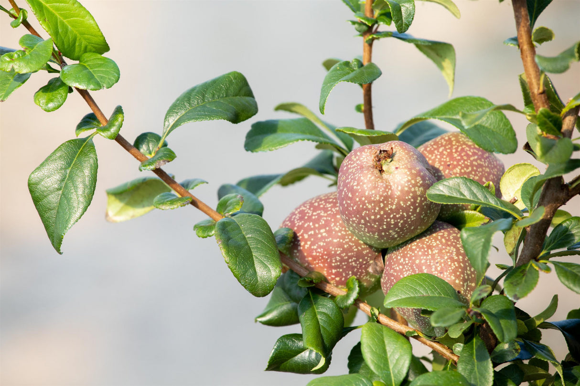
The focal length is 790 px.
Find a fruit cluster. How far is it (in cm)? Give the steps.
Pixel: (392, 218)
Opposite edges: (301, 263), (501, 162)
Size in the image = √((501 - 301)² + (263 - 162)²) = 224 px
True size ≈ 9.7 cm
Depth = focal length · true size / size in the image = 790 · 9.7 / 224 = 34.2 cm
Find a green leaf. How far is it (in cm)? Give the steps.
Pixel: (479, 132)
Opposite edges: (411, 118), (514, 134)
Size in the image = √((514 - 411)² + (134 - 118)²) = 104 px
True size ≈ 4.6 cm
Depth = focal length · true size / size in the image = 790 · 4.6 / 104 = 34.9 cm
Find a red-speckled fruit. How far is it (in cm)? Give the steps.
Pixel: (433, 261)
Opposite edges: (396, 310), (458, 230)
Size in the image = √((458 - 396)² + (310 - 230)²) = 101 px
True size ≈ 4.3 cm
Depth = focal length · true size / size in the image = 790 · 4.3 / 101 = 33.6 cm
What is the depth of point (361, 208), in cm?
33.2
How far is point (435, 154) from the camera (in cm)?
37.1
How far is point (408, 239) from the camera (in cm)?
34.8
